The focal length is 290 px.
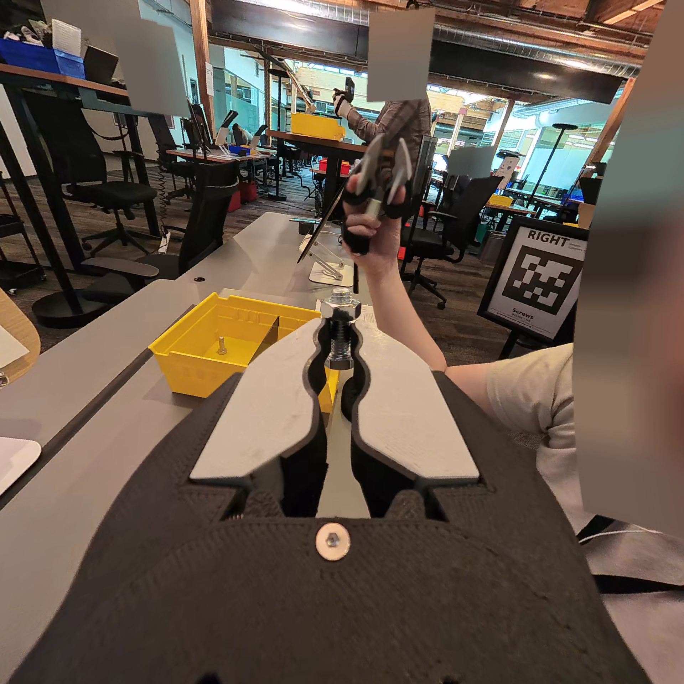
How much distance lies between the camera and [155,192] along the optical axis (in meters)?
2.54

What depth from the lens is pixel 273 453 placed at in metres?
0.07

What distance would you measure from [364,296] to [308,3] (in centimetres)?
576.9

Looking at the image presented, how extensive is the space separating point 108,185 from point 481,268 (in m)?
4.05

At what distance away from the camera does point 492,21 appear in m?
4.27

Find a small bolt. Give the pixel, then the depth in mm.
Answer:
[221, 344], 586 mm

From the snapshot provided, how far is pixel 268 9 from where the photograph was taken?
461.5 centimetres

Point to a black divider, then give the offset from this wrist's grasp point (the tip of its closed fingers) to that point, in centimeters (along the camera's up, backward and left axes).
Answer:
(272, 333), offset (0.9, -43.8, 14.1)

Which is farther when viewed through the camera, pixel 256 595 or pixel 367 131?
pixel 367 131

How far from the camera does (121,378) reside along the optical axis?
51.2cm

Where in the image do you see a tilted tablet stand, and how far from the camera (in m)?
(331, 274), 1.130 m

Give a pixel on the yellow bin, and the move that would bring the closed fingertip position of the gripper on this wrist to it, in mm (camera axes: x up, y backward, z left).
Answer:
(207, 373), offset (-59, -310, 212)

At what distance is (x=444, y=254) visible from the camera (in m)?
2.35

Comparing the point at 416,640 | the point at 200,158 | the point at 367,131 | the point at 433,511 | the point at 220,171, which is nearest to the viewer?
the point at 416,640

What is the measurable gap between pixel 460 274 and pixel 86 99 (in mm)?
3539

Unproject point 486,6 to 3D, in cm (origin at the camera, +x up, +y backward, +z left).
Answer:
(491.2, -420.7, -212.3)

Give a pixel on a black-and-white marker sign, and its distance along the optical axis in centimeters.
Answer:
(537, 281), 78.6 centimeters

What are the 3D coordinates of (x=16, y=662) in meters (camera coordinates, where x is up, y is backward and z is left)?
(-0.269, -0.241, 0.273)

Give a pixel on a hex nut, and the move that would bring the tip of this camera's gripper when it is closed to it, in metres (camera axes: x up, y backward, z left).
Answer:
(340, 307), offset (0.007, 0.015, 0.000)

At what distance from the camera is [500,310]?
88.8 cm

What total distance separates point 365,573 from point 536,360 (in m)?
0.44

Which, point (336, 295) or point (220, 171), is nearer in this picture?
point (336, 295)

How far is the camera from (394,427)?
2.96 inches
